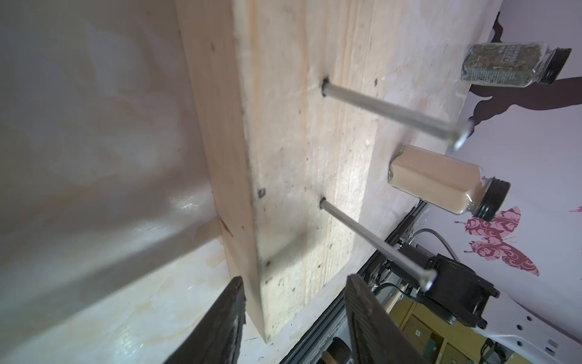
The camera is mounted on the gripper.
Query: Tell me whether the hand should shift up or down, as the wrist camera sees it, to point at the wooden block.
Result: up
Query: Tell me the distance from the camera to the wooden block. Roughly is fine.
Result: about 67 millimeters
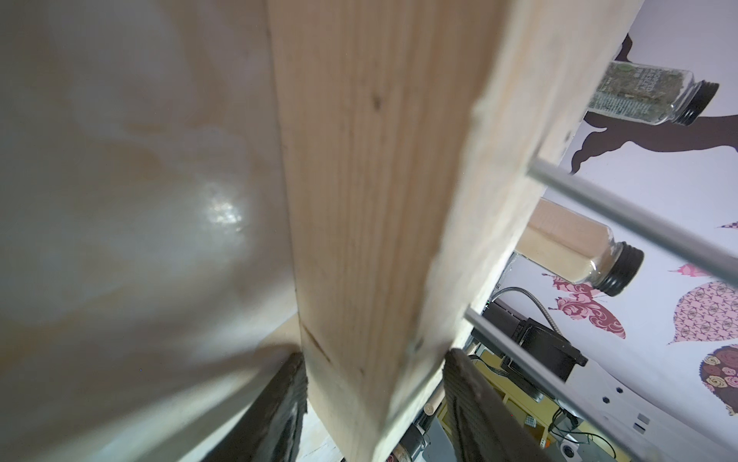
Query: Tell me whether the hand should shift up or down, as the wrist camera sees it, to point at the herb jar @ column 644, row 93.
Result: up
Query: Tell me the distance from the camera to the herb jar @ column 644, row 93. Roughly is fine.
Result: about 298 millimeters
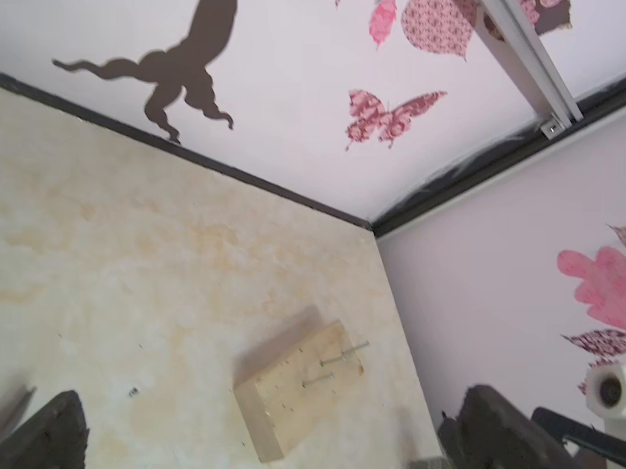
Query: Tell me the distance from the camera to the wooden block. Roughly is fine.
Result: about 447 millimeters
